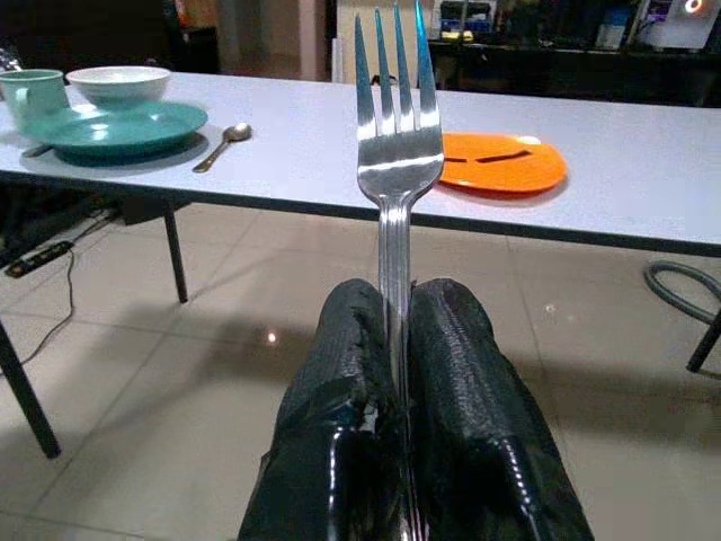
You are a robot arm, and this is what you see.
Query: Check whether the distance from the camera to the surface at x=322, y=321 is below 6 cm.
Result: no
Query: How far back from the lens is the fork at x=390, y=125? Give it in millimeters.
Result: 127 mm
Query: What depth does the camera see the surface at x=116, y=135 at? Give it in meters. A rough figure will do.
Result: 0.62 m
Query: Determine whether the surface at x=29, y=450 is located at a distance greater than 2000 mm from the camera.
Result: no
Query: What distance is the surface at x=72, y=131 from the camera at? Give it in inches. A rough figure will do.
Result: 24 in
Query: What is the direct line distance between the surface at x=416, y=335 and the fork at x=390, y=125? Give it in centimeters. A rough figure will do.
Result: 7 cm
